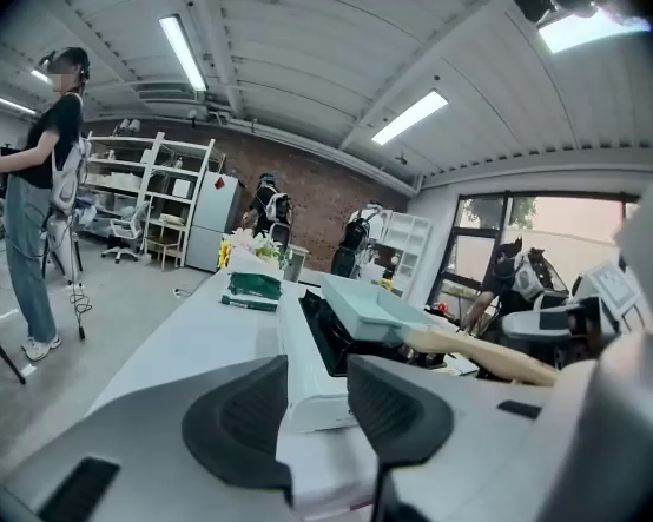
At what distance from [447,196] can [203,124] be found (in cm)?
476.3

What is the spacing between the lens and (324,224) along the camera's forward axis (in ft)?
11.26

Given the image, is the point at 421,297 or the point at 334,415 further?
the point at 421,297

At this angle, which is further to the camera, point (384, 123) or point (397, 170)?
point (397, 170)

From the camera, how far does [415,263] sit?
3078 millimetres

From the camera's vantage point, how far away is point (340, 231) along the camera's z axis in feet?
11.64

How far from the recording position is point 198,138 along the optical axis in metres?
2.54

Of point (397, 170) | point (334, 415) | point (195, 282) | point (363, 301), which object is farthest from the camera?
point (397, 170)

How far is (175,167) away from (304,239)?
2553 millimetres

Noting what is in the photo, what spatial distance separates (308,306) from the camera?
1.084ft

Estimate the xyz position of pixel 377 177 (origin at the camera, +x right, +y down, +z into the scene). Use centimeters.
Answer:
(103.4, -168.8, 336.6)

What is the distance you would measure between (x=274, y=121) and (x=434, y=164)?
10.335 feet

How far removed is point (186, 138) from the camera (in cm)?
245.3

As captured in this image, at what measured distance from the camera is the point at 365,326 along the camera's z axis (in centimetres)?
19.7

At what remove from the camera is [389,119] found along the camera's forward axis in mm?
2197

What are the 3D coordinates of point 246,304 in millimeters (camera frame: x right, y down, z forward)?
(-194, 106, 403)

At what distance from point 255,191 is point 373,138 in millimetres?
2156

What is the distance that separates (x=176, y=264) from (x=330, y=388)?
3.09m

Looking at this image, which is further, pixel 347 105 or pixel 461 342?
pixel 347 105

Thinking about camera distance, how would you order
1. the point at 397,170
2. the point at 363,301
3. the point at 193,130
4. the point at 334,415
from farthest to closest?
the point at 397,170 → the point at 193,130 → the point at 363,301 → the point at 334,415

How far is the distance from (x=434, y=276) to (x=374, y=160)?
2572 millimetres

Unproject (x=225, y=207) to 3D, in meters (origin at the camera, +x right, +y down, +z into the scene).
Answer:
(-1.502, -0.813, 2.407)

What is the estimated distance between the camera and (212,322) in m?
0.30
